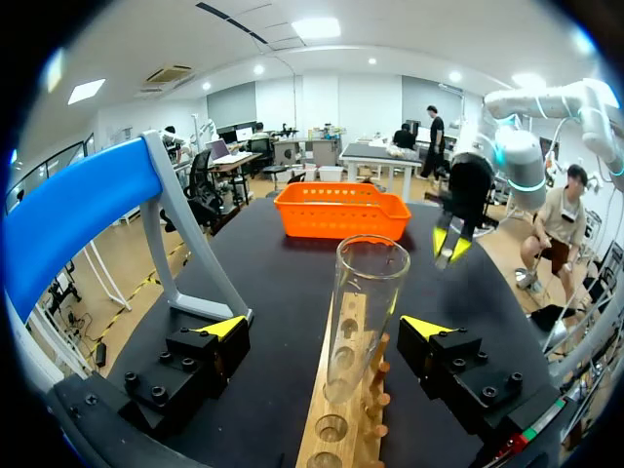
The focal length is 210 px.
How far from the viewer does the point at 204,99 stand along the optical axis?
14.124 feet

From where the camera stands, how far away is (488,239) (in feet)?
6.17

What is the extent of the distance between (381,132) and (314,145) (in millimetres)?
2079

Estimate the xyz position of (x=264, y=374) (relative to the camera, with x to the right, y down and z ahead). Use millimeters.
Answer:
(-68, 156, 204)

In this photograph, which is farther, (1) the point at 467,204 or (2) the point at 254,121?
(2) the point at 254,121

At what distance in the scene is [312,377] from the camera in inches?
8.02

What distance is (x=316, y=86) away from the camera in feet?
12.78

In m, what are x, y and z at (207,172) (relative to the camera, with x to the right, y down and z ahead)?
(-0.964, -0.605, 1.473)

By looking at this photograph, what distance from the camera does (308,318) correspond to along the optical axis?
0.28 metres

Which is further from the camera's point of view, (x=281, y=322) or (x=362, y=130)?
(x=362, y=130)

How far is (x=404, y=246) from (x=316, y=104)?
5022 millimetres

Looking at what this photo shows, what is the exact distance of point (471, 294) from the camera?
0.29 metres

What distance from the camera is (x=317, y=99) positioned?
4088mm

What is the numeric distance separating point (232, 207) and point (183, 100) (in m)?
4.30

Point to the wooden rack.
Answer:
[336,429]

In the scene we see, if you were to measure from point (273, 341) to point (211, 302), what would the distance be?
12.2cm

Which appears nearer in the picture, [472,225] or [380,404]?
[380,404]

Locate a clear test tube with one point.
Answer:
(366, 312)

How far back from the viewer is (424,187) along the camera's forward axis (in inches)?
137.03
